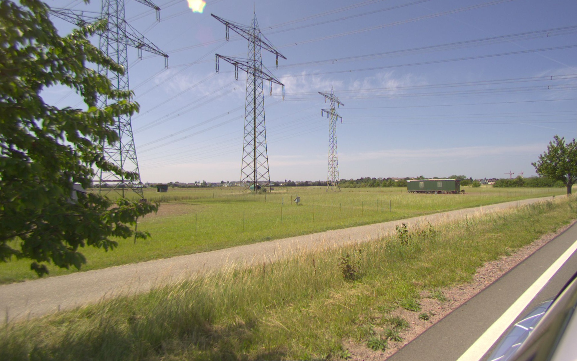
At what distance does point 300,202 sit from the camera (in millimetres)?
37331

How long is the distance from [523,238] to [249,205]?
2686cm

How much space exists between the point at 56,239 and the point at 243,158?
52.6 metres

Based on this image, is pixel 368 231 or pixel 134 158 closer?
pixel 368 231

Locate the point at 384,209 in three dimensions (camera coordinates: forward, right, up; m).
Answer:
(28.06, 8.93, -2.59)

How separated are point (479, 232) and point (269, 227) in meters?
9.89

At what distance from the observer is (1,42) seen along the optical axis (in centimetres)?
238

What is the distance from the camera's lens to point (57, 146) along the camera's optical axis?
3873mm

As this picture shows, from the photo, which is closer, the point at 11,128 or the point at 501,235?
the point at 11,128

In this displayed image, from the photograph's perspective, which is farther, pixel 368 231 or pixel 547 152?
pixel 547 152

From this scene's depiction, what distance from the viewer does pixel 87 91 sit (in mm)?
4733

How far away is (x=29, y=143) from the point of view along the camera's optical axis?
3.83 m

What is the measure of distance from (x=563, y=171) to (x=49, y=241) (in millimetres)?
44288

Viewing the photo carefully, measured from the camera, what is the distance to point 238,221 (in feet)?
59.8

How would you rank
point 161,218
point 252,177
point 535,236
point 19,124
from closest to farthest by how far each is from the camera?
point 19,124
point 535,236
point 161,218
point 252,177

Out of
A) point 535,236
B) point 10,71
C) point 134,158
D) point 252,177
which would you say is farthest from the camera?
point 252,177

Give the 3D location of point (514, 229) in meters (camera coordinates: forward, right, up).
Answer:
(9.33, 6.98, -1.45)

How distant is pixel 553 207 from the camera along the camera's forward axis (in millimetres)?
17898

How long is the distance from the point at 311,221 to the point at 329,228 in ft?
8.67

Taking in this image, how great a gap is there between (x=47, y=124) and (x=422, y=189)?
83022 millimetres

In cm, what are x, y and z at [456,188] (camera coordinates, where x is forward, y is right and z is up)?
(7045, 3949, -189)

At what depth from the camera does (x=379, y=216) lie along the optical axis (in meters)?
21.3

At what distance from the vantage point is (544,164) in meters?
33.2
